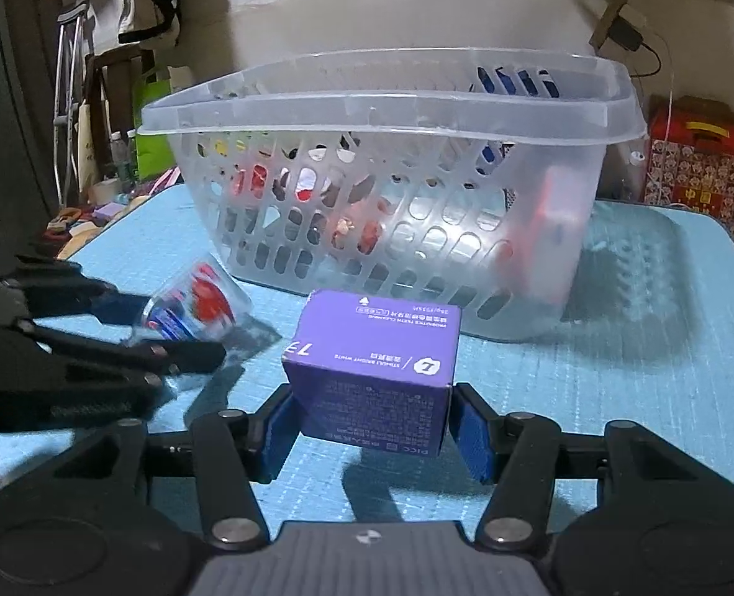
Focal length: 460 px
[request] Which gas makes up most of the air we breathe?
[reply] Nitrogen.
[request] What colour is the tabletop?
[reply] Light blue.
[request] I'm trying to figure out if the purple box at pixel (374, 367) or the spot at pixel (136, 261) is closer to the camera. Which?
[reply] The purple box at pixel (374, 367), by the look of it.
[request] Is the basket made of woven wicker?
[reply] No, it's plastic.
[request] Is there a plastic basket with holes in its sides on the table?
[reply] Yes, there is.
[request] Where along the depth axis is the table at pixel (691, 367), counting from the camera?
[reply] Roughly 196 millimeters.
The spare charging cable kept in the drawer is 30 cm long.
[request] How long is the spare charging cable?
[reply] The spare charging cable is 30 cm long.
